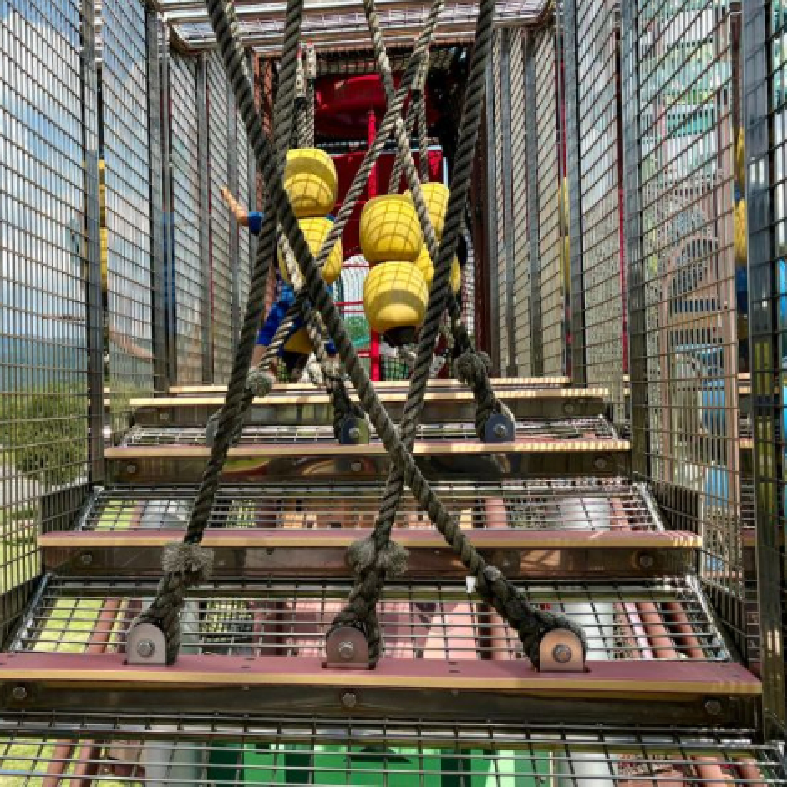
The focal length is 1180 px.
What's the minimum gripper opening that fits around the yellow plastic barrel at x=390, y=229? Tell me briefly.
Something like 0.23 metres.
width of the yellow climbing block at x=395, y=296? Tell me briefly.
That'd be about 0.24 metres.
need distance the yellow climbing block at x=395, y=296 to the yellow plastic barrel at x=390, y=229
Tell me briefly.
Close to 0.26 metres.
